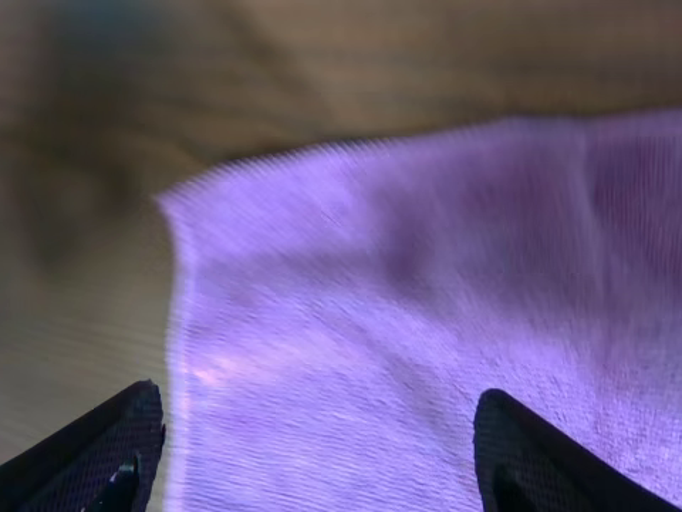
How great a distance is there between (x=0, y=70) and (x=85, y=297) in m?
0.134

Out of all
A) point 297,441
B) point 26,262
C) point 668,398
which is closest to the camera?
point 668,398

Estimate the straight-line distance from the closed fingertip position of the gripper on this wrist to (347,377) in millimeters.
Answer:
80

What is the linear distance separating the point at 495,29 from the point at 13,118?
235 millimetres

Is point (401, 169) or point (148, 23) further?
point (148, 23)

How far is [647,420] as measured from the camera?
0.467ft

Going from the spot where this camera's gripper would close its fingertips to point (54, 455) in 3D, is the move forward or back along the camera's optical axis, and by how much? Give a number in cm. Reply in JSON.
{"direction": "back", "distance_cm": 2.9}

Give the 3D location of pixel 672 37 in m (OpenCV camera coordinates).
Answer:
(0.098, -0.065, 0.141)

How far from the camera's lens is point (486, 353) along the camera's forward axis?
15.7 centimetres

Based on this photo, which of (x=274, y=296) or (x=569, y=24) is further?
(x=274, y=296)

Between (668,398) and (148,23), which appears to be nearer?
(668,398)

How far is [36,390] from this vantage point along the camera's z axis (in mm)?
225

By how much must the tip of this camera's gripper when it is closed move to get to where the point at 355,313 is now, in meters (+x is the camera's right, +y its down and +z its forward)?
(0.011, -0.013, 0.077)

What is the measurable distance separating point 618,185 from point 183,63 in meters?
0.174

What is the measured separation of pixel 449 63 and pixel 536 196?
0.180 ft

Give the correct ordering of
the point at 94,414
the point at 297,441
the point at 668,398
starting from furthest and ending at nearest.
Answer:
the point at 297,441, the point at 668,398, the point at 94,414

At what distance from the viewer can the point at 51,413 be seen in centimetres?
22.1

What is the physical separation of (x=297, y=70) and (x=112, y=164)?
0.099 meters

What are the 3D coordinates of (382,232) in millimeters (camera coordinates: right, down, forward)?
(15, -9, 169)

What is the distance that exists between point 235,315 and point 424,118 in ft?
0.345

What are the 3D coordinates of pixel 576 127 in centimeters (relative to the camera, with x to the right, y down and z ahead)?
(7.4, -4.1, 14.9)

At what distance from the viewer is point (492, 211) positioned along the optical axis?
15.7cm

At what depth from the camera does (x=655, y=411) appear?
14.1cm

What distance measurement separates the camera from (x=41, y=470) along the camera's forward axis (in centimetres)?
6.2

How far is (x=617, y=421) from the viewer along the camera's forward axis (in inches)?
5.73

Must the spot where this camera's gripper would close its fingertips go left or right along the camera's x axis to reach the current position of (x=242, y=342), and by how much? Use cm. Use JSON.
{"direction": "left", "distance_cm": 3.5}

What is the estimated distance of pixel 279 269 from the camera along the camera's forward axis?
18.1 centimetres
